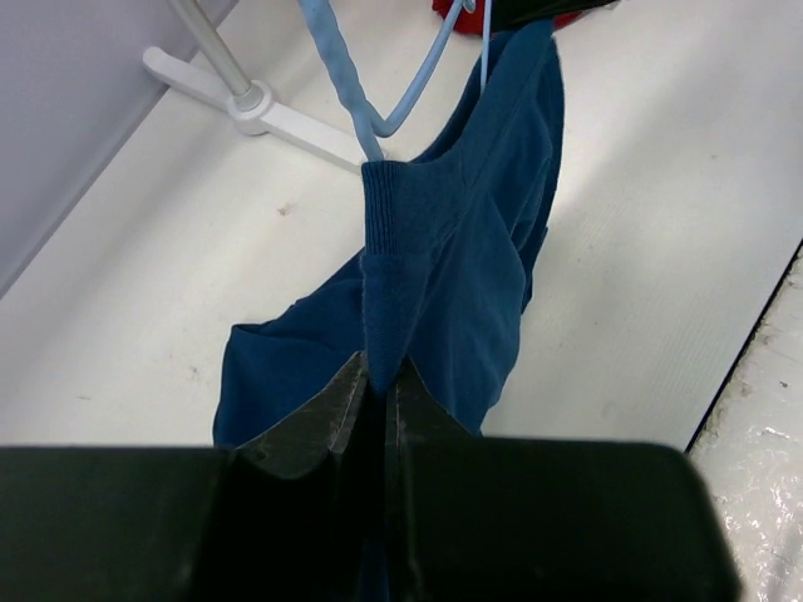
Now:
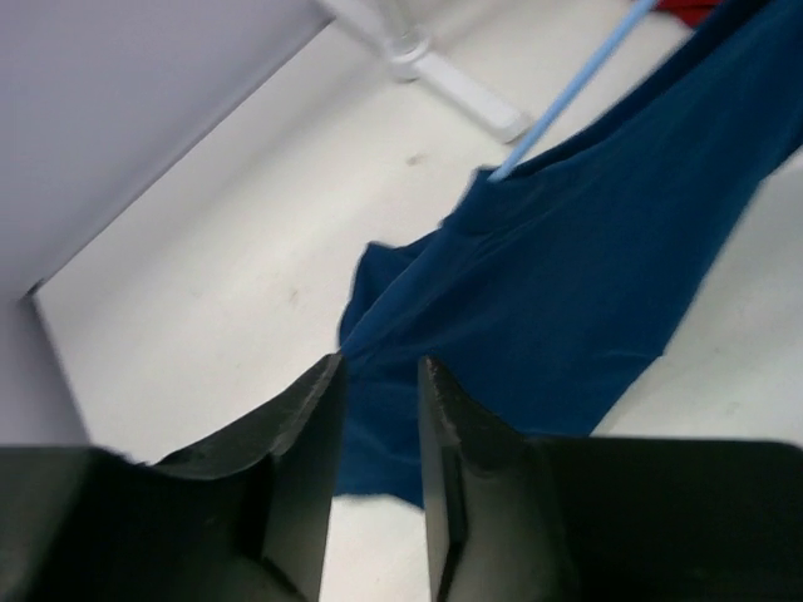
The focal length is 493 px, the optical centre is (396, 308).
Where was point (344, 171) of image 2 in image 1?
[217, 234]
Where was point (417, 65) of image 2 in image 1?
[264, 119]
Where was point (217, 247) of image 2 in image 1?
[99, 342]
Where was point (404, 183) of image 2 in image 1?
[280, 234]
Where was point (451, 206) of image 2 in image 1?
[331, 246]
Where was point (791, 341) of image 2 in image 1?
[649, 299]
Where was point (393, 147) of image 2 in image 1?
[261, 201]
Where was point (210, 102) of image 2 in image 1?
[54, 192]
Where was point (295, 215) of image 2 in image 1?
[176, 289]
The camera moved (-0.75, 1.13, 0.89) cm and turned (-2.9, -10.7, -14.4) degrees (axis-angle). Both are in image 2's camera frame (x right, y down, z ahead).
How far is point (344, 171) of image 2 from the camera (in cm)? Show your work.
Match in image 1: (217, 234)
Lens distortion: small
Corrected for the turn = (217, 234) rotated by (2.9, 10.7, 14.4) degrees = (339, 183)
Disparity in y = 183 - 171 = 12 px
Pixels from centre = 183 - 308 = -125 px
Depth = (focal length * move down - pixels from centre * move ahead) / disparity = (493 * 1.13 - (-125) * 0.89) / 12 = (557.09 - (-111.25)) / 12 = 668.34 / 12 = 55.7 cm
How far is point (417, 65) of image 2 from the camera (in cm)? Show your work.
Match in image 1: (264, 119)
Lens distortion: small
Corrected for the turn = (264, 119) rotated by (2.9, 10.7, 14.4) degrees = (410, 79)
Disparity in y = 79 - 65 = 14 px
Pixels from centre = 79 - 308 = -229 px
Depth = (focal length * move down - pixels from centre * move ahead) / disparity = (493 * 1.13 - (-229) * 0.89) / 14 = (557.09 - (-203.81)) / 14 = 760.9 / 14 = 54.4 cm
